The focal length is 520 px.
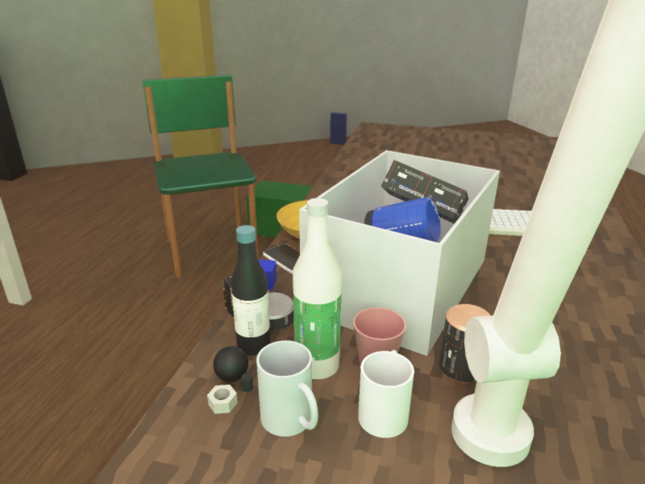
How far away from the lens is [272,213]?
280.7cm

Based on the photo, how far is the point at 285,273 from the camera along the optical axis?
115.0 centimetres

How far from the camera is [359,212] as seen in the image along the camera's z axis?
3.768 feet

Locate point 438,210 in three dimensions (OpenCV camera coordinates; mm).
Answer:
(222, -60, 1000)

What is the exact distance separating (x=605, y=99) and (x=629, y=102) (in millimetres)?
18

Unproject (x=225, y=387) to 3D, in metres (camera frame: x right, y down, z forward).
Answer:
(-0.151, 0.227, 0.812)

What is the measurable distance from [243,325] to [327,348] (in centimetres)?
15.2

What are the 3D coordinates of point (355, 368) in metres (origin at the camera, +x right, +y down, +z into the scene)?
(0.055, 0.214, 0.883)

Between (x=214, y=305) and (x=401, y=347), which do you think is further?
(x=214, y=305)

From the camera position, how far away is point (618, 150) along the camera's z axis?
452 millimetres

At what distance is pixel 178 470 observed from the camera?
0.704 metres

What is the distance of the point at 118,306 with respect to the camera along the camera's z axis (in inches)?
90.49

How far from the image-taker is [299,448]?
29.04 inches

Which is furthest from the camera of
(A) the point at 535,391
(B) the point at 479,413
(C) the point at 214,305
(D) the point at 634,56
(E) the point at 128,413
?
(C) the point at 214,305

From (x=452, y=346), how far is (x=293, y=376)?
276mm

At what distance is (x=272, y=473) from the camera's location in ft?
2.301

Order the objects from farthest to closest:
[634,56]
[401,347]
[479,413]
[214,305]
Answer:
[214,305] → [401,347] → [479,413] → [634,56]

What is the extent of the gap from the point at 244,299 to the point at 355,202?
0.371 metres

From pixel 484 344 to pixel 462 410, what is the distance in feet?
0.518

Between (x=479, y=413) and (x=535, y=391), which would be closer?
(x=479, y=413)

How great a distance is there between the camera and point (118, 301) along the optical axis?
233.1cm

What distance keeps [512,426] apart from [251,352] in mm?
434

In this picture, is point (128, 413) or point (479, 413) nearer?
point (479, 413)
